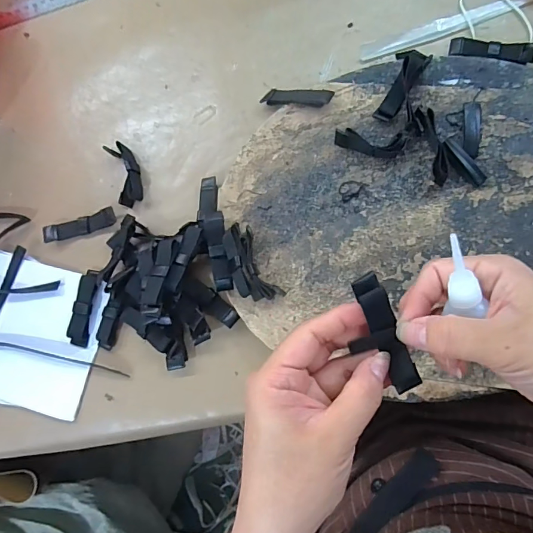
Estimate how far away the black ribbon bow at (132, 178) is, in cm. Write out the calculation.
Endpoints: (115, 142), (133, 205)
Physical size ≈ 6.4 cm
Apparent size = √((133 - 115)² + (205 - 142)²) = 66 px
Focal length ≈ 410 px
Depth = focal length × physical size / apparent size = 410 × 6.4 / 66 = 39.8 cm
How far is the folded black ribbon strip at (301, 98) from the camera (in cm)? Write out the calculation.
Endpoints: (263, 96), (331, 99)
Physical size ≈ 6.2 cm
Apparent size = √((331 - 263)² + (99 - 96)²) = 68 px
Depth = focal length × physical size / apparent size = 410 × 6.2 / 68 = 37.4 cm
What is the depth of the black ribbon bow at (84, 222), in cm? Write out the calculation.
Endpoints: (42, 238), (115, 215)
Physical size ≈ 7.4 cm
Apparent size = √((115 - 42)² + (238 - 215)²) = 77 px
Depth = focal length × physical size / apparent size = 410 × 7.4 / 77 = 39.4 cm
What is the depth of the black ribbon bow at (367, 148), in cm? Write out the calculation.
Endpoints: (334, 140), (404, 147)
Physical size ≈ 6.0 cm
Apparent size = √((404 - 334)² + (147 - 140)²) = 70 px
Depth = focal length × physical size / apparent size = 410 × 6.0 / 70 = 35.1 cm
